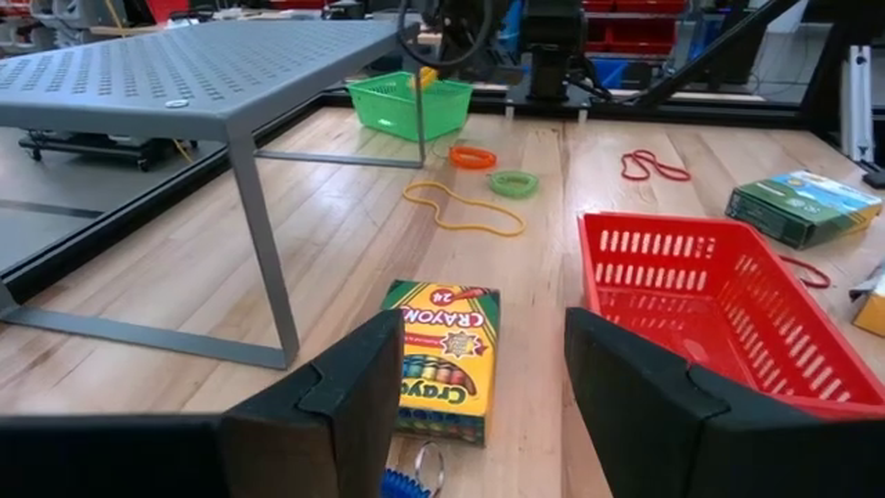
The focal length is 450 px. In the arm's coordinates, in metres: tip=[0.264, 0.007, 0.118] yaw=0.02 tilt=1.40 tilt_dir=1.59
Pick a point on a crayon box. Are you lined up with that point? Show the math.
Crayon box: pixel (443, 353)
Going straight down, the gripper lands: below the image
Offset right in the image ≈ -0.014 m
Offset up in the image ≈ 0.101 m
Image right, in the arm's axes = (cos(yaw), sin(yaw)) = (cos(0.02), sin(0.02)) = (1.000, 0.020)
Image up, in the arm's axes = (-sin(yaw), cos(yaw)) = (-0.020, 1.000)
Move = offset right · image right + offset up · image up = -0.014 · (1.000, 0.020) + 0.101 · (-0.020, 1.000) = (-0.016, 0.101) m
Target = tip + move = (0.264, 0.007) + (-0.016, 0.101) = (0.248, 0.108) m
Distance to move = √((-0.016)² + 0.101²) = 0.102 m
Lined up (within 0.02 m)? 0.102 ≥ 0.02, so no
